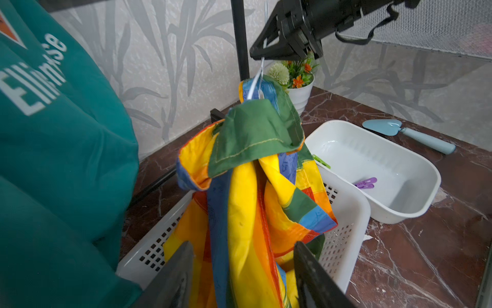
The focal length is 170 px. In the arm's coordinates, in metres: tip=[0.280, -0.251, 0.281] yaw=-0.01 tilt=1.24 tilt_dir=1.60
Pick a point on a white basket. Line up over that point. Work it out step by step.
White basket: at (141, 264)
Going straight down, the gripper lands at: (262, 304)
Error right in the picture ≈ -0.186 m
Error up in the picture ≈ 0.041 m
Picture right, in the arm's axes = (cos(yaw), sin(yaw)) = (cos(-0.01), sin(-0.01)) = (1.000, -0.010)
Picture up, in the arm's axes = (-sin(yaw), cos(yaw)) = (0.010, 1.000)
Move = error right · picture right + error up · picture up = -0.186 · (1.000, -0.010) + 0.041 · (0.010, 1.000) = (-0.186, 0.043) m
Target = tip + move = (0.280, -0.251) + (-0.186, 0.043) = (0.094, -0.208) m
Length of the move = √((-0.186)² + 0.043²) = 0.191 m
Already lined up (within 0.02 m)? 0.191 ≥ 0.02, so no
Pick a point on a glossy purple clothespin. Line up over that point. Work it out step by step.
Glossy purple clothespin: at (366, 184)
Going straight down, the gripper lands at: (262, 304)
Error right in the picture ≈ 0.249 m
Error up in the picture ≈ 0.193 m
Picture right, in the arm's axes = (cos(yaw), sin(yaw)) = (cos(-0.01), sin(-0.01)) = (1.000, -0.010)
Picture up, in the arm's axes = (-sin(yaw), cos(yaw)) = (0.010, 1.000)
Move = error right · picture right + error up · picture up = 0.249 · (1.000, -0.010) + 0.193 · (0.010, 1.000) = (0.251, 0.191) m
Target = tip + move = (0.280, -0.251) + (0.251, 0.191) = (0.531, -0.060) m
Length of the move = √(0.251² + 0.191²) = 0.315 m
Already lined up (within 0.02 m)? 0.315 ≥ 0.02, so no
